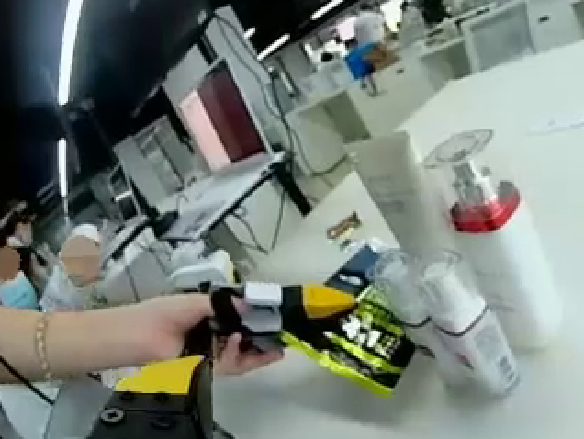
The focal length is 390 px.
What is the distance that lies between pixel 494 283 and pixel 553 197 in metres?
0.23

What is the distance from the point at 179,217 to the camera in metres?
0.97

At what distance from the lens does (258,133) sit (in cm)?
80.4

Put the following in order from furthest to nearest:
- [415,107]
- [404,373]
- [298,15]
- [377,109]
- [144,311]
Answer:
[298,15], [377,109], [415,107], [144,311], [404,373]

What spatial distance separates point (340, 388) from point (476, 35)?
178.3 cm

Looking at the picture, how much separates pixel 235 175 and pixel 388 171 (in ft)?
2.36

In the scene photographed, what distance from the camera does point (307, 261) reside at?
630mm

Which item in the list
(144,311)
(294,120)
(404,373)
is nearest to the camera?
(404,373)

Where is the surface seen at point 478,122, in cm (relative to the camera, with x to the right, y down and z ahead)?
(37.3, -19.9, 70.4)

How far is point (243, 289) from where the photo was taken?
1.149 feet

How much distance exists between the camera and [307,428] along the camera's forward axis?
31.9cm

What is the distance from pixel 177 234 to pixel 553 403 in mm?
763

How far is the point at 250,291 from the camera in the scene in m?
0.34

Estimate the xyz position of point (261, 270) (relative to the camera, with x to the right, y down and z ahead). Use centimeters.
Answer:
(-5.8, 9.4, 71.5)

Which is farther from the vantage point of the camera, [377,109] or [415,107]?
[377,109]

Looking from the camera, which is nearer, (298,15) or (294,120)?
(294,120)

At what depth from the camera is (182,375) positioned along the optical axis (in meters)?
0.11

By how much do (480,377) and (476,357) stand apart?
23 millimetres

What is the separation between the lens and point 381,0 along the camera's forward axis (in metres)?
5.35

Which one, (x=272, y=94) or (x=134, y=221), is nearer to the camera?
(x=134, y=221)

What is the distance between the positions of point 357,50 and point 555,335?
3.26 m

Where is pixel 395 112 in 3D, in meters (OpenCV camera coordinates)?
(0.803, -0.845, 2.908)

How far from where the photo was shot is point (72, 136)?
5.024ft
